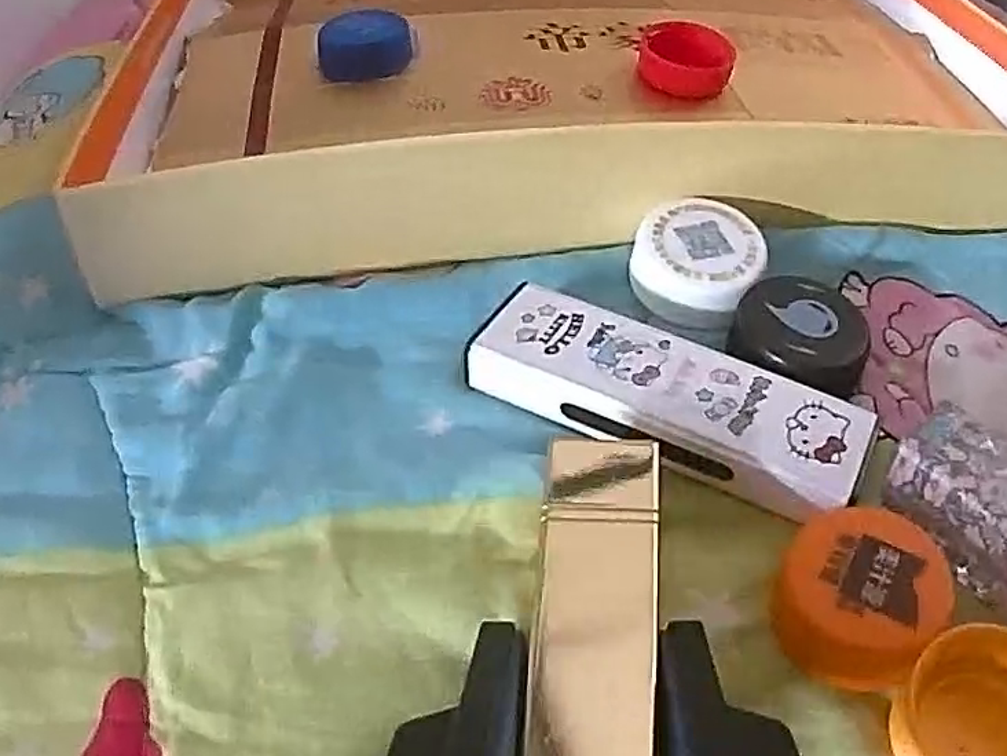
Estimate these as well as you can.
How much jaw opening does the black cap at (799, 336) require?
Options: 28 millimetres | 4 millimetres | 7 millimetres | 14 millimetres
28 millimetres
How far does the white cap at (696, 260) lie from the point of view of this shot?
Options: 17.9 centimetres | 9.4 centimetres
17.9 centimetres
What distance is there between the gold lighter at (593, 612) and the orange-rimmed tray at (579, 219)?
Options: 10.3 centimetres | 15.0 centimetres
10.3 centimetres
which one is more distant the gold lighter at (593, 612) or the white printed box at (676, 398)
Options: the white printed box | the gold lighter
the white printed box
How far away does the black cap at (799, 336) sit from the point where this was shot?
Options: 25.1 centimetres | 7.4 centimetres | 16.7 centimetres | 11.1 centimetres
16.7 centimetres
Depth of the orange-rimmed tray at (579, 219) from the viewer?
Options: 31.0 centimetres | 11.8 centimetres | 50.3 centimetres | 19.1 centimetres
19.1 centimetres
